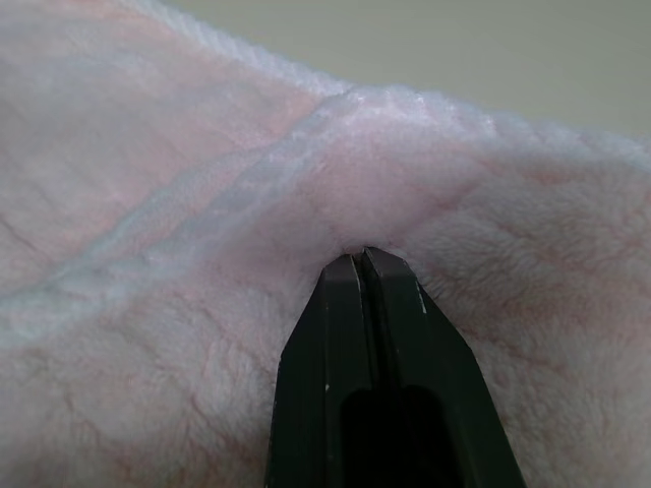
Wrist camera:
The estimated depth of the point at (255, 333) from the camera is 83 millimeters.
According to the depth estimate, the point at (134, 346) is 81 millimeters from the camera.
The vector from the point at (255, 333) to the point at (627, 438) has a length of 68 millimeters.
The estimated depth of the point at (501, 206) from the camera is 90 millimeters.
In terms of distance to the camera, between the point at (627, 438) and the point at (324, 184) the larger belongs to the point at (324, 184).
